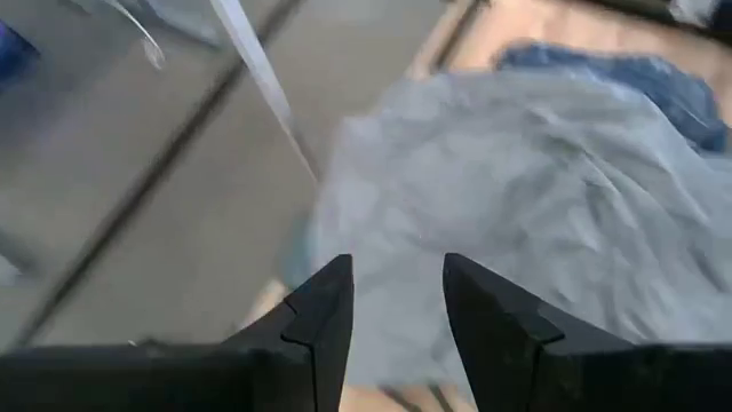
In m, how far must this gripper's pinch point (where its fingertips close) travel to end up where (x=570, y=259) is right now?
0.35

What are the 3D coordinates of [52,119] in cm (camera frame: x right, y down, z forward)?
(-141.3, -39.8, 163.2)

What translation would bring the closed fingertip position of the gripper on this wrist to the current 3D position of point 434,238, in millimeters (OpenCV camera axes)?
(72, 18, 355)

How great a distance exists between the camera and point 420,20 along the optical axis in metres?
1.64

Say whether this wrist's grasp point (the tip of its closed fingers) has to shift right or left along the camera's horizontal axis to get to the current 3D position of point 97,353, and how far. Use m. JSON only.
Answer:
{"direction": "left", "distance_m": 0.036}

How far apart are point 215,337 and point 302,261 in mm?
935

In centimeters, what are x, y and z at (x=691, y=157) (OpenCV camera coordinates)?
(35.5, -5.7, 40.3)

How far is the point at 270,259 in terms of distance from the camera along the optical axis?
1332 millimetres

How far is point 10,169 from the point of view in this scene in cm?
155.5

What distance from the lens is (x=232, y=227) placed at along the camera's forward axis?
4.544 ft

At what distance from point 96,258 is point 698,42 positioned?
5.908ft

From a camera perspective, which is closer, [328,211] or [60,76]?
[328,211]

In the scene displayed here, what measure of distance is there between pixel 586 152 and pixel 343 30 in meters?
1.50

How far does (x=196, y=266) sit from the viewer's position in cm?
134.1

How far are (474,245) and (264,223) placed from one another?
3.495ft

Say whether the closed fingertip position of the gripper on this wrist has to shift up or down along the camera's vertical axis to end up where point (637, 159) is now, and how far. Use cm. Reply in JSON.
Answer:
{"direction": "up", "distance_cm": 7.0}

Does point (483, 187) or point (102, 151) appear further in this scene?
point (102, 151)

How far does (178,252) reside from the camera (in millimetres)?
1366

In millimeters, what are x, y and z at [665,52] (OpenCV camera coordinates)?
(475, -251, 587)

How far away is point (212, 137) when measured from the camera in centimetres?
152.9

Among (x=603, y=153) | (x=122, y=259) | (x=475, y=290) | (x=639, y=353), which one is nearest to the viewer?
(x=639, y=353)

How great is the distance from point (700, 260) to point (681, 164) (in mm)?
129

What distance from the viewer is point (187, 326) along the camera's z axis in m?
1.27

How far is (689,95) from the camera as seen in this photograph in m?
0.44

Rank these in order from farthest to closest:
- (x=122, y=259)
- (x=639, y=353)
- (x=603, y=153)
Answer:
(x=122, y=259), (x=603, y=153), (x=639, y=353)

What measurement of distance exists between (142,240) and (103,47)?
1.06m
